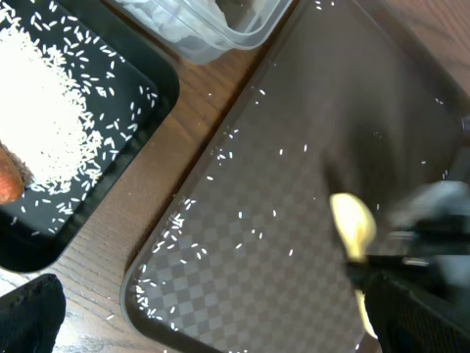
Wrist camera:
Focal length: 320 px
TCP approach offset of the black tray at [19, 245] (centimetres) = 12.6
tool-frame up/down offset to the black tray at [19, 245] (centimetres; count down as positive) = 8.4
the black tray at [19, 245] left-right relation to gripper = left
